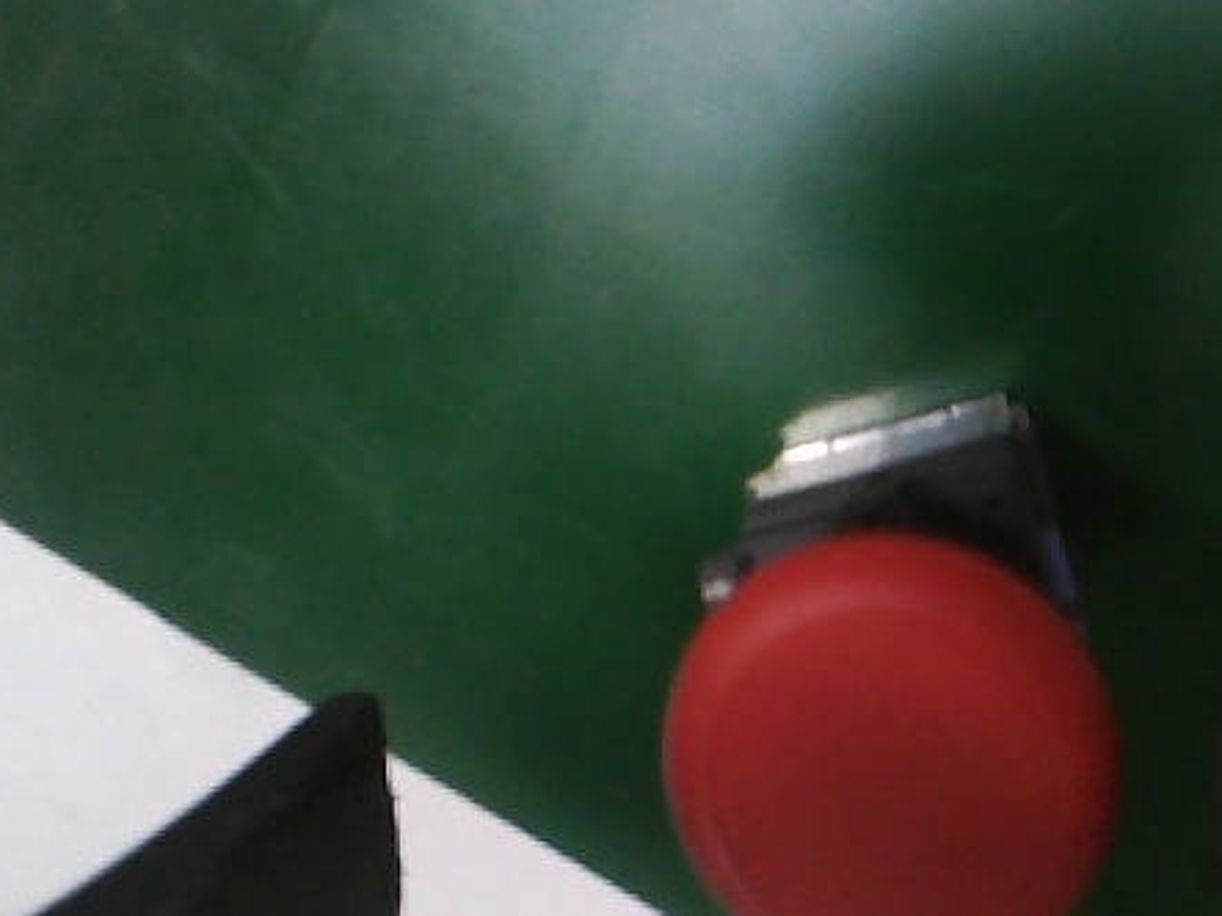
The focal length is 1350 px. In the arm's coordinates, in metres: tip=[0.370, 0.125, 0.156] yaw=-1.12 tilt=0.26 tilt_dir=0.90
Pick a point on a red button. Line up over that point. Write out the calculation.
Red button: at (895, 732)
Where the gripper would land: (834, 782)
Gap right in the image ≈ 0.004 m
Gap up in the image ≈ 0.005 m
Image right, in the arm's axes = (cos(yaw), sin(yaw)) = (cos(-1.12), sin(-1.12)) = (0.436, -0.900)
Image up, in the arm's axes = (-sin(yaw), cos(yaw)) = (0.900, 0.436)
Move = gap right × image right + gap up × image up = 0.004 × (0.436, -0.900) + 0.005 × (0.900, 0.436) = (0.006, -0.001) m
Goal = tip + move = (0.370, 0.125) + (0.006, -0.001) = (0.376, 0.124) m
Distance to move = √(0.006² + (-0.001)²) = 0.006 m
Lined up already (within 0.02 m)? 0.006 < 0.02, so yes
